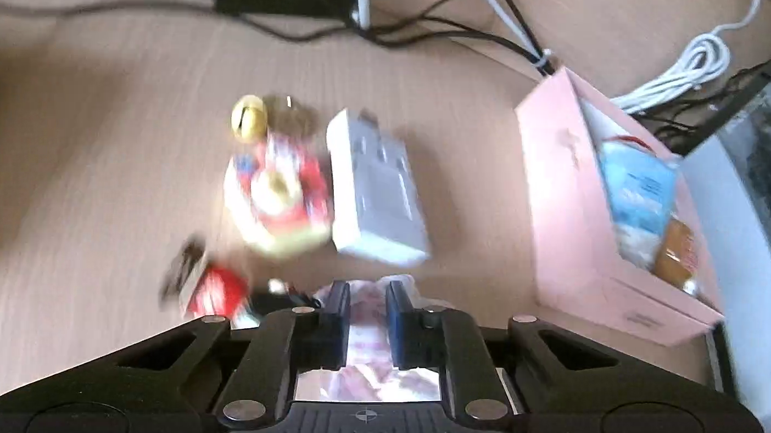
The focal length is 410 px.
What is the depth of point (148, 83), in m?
0.215
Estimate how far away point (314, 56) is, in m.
0.289
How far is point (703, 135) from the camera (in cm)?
36.9
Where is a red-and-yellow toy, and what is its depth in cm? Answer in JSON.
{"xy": [281, 191], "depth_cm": 19.0}
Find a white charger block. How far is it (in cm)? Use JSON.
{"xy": [376, 191], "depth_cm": 20.8}
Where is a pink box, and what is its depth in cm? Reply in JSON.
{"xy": [577, 225], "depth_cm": 24.6}
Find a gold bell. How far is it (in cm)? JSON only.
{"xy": [249, 118], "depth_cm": 21.8}
